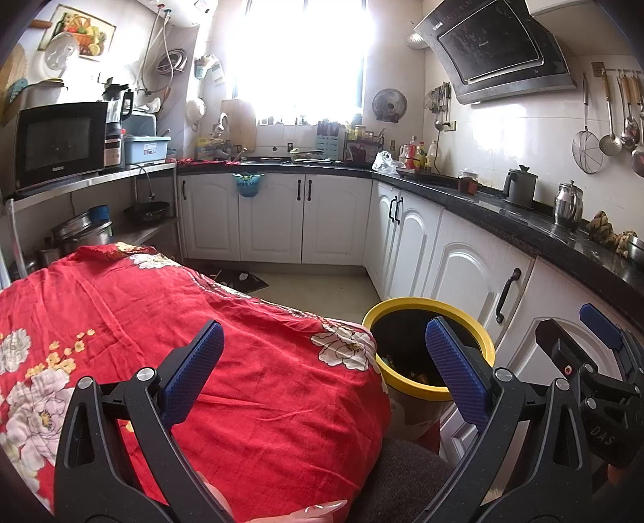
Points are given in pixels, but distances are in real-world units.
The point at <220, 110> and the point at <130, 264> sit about 176 cm from each other.
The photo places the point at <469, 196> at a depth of 66 cm.
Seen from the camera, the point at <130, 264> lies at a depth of 44 cm.
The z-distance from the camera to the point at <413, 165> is 153 cm.
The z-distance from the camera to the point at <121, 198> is 119 cm.
